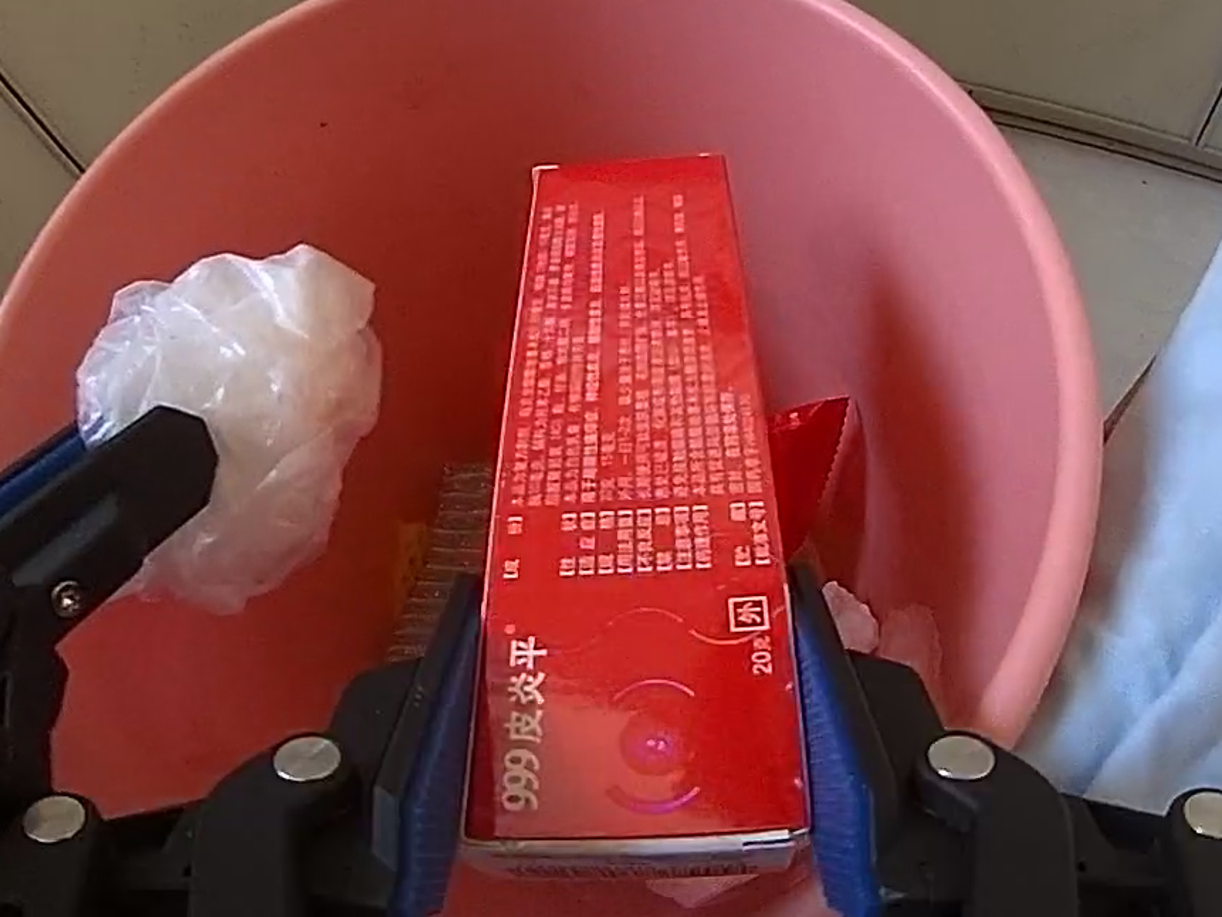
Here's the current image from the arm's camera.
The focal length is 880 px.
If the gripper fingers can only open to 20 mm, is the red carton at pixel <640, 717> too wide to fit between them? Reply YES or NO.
YES
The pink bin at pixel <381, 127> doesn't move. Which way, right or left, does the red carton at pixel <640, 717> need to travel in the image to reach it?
left
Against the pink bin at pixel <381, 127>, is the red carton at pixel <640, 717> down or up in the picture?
down
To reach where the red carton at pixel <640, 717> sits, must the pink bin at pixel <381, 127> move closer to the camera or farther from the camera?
closer
